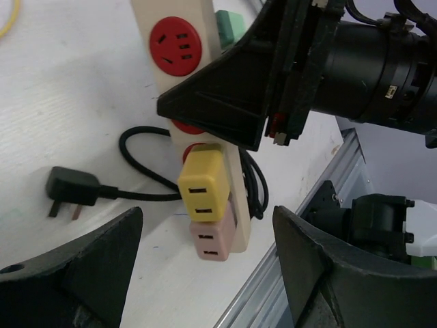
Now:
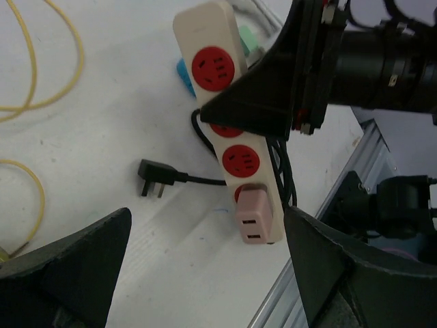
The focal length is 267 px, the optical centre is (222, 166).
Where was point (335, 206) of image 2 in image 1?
[307, 216]
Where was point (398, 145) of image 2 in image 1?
[374, 158]
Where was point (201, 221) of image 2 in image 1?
[156, 226]
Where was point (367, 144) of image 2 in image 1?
[344, 154]
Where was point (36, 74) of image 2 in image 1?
out of view
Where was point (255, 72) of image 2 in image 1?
moved
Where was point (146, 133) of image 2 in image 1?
[98, 115]
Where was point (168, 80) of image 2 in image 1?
[135, 53]
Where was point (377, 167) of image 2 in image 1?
[352, 178]
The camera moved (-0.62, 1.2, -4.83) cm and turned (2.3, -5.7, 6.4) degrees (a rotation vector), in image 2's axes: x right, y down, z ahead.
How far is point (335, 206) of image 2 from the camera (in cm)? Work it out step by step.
Match in image 1: (307, 216)
Lens distortion: small
With the camera's turn undone = (307, 216) rotated by (-2.3, 5.7, -6.4) degrees = (344, 218)
Shift in y = 218 - 206 = 12 px
Pixels from centre = 218 - 166 = 52 px
Depth = (focal length * move down - pixels from centre * move ahead) / shift = (267 * 1.2 - 52 * (-4.83)) / 12 = (320.4 - (-251.16)) / 12 = 571.56 / 12 = 47.6 cm
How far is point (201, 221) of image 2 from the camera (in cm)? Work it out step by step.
Match in image 1: (156, 226)
Lens distortion: small
With the camera's turn undone = (156, 226) rotated by (-2.3, 5.7, -6.4) degrees = (191, 242)
Shift in y = 242 - 221 = 21 px
Pixels from centre = 242 - 166 = 76 px
Depth = (focal length * move down - pixels from centre * move ahead) / shift = (267 * 1.2 - 76 * (-4.83)) / 21 = (320.4 - (-367.08)) / 21 = 687.48 / 21 = 32.7 cm
